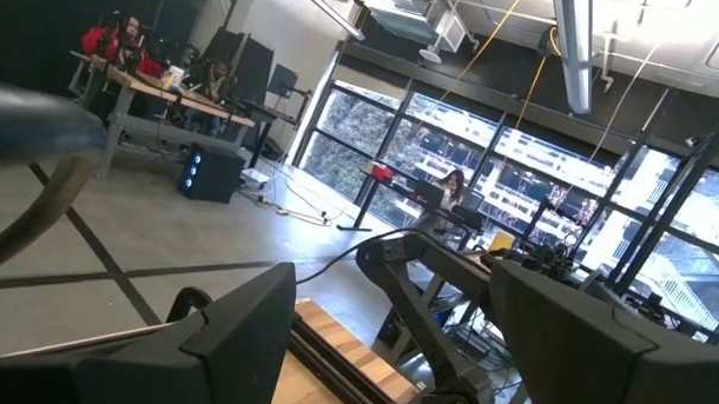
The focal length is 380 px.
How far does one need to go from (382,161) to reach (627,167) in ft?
8.84

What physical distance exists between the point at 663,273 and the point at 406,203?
2.68 m

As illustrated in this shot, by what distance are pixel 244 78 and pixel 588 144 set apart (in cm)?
357.3

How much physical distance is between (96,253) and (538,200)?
12.904ft

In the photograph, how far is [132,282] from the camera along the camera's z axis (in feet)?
6.71

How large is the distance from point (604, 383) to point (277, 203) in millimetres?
4590

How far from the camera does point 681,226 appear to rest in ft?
11.45

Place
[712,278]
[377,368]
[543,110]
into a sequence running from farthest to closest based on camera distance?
1. [543,110]
2. [712,278]
3. [377,368]

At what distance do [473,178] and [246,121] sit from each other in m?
2.57

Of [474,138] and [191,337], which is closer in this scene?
[191,337]

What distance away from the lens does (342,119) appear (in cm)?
538.3

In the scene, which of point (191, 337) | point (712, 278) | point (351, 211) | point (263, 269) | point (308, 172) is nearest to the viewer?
point (191, 337)

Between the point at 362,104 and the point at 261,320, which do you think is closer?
the point at 261,320

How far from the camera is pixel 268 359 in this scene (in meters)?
0.08

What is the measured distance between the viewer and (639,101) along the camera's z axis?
383.2 centimetres

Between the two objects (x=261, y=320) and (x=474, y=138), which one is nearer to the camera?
(x=261, y=320)

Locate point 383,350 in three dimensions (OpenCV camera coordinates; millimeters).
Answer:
(157, 960, 2448)

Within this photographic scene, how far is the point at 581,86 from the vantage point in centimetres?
348.6

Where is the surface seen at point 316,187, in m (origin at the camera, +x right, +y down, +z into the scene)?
(-0.597, -0.196, 5.342)

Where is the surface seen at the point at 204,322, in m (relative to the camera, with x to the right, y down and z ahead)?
(-0.028, 0.022, 0.068)

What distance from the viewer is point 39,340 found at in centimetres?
147.0

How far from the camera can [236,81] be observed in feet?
11.87

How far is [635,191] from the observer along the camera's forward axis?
12.114 feet
